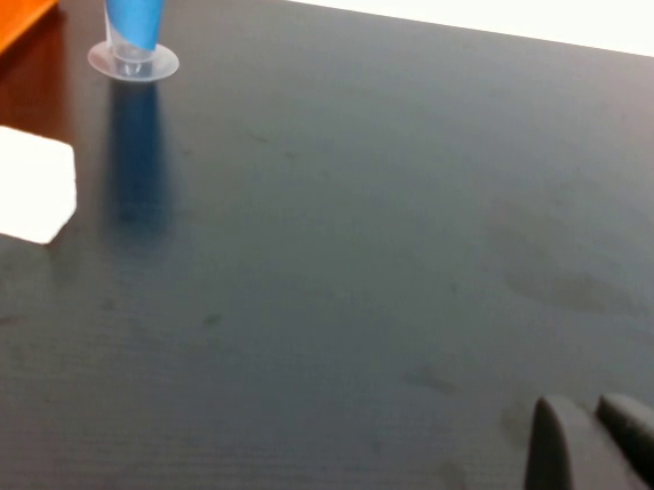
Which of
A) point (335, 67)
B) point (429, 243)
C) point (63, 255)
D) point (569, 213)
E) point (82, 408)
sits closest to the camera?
point (82, 408)

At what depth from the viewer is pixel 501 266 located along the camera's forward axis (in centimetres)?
39.7

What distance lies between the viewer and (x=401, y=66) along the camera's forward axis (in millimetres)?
568

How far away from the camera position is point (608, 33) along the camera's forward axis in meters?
0.69

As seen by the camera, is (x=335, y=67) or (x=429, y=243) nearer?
(x=429, y=243)

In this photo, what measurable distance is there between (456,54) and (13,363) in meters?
0.46

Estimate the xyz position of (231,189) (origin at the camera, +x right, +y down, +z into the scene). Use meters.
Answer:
(-0.055, -0.032, 0.396)

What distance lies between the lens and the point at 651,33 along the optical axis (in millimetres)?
699

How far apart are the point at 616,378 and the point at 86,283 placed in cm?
26.1

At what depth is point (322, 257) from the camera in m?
0.37

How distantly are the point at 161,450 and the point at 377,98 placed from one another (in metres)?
0.33

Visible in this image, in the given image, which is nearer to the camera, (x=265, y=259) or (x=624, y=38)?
(x=265, y=259)

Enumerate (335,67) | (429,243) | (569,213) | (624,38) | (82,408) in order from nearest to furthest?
(82,408) → (429,243) → (569,213) → (335,67) → (624,38)

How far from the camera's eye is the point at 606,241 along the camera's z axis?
1.438ft

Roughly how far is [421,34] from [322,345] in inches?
15.64

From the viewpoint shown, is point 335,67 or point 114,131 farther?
point 335,67

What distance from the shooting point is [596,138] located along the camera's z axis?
1.781 feet

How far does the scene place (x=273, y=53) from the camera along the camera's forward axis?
1.783ft

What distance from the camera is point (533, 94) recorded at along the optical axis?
58.0 cm

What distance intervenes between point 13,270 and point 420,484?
0.20 metres

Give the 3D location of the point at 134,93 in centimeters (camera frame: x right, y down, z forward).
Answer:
(-12.6, -10.0, 45.6)

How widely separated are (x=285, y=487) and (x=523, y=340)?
0.503 feet

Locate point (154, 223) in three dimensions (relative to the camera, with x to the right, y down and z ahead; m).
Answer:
(-0.090, -0.011, 0.361)
